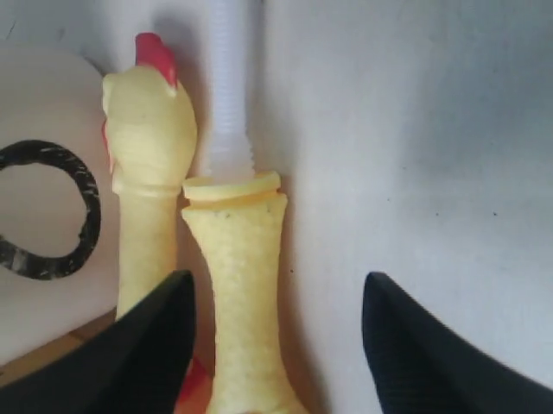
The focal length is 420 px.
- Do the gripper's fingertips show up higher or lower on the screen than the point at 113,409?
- Higher.
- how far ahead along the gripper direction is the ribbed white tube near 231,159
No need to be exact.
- 6cm.
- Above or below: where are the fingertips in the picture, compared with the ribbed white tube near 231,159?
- Below.
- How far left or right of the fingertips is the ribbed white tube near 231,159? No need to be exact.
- Left: 2cm.
